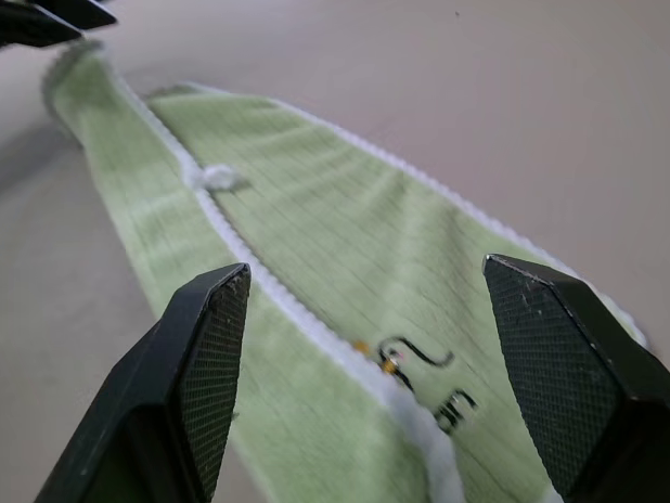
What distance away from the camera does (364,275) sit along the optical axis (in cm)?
21.2

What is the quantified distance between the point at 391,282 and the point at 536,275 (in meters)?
0.125

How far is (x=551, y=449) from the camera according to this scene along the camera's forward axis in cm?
7.4

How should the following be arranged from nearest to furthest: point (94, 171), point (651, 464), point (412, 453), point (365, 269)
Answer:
1. point (651, 464)
2. point (412, 453)
3. point (365, 269)
4. point (94, 171)

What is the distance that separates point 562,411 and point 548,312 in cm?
1.6

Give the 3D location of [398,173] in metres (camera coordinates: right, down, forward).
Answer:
(0.039, -0.048, 0.265)

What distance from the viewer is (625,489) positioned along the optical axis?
6.2 centimetres

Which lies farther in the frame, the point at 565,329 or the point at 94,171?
the point at 94,171

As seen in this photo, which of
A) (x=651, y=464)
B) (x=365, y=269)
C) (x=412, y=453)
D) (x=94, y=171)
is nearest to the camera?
(x=651, y=464)

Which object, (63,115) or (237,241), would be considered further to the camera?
(63,115)

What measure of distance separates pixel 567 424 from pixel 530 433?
1.4 centimetres

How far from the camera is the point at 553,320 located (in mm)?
74

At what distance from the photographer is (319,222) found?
0.248 meters

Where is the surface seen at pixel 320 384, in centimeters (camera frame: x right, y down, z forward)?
(-0.6, 5.2, 16.8)

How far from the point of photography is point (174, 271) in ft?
0.797

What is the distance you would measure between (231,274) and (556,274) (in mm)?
66

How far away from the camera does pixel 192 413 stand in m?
0.064

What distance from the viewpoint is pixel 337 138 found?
30.4cm

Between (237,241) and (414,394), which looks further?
(237,241)

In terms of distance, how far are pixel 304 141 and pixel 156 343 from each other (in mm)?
259

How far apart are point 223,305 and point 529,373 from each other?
0.060 m

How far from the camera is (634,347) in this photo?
6.5 cm

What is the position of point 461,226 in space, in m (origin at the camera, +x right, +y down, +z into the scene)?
(0.065, -0.013, 0.222)
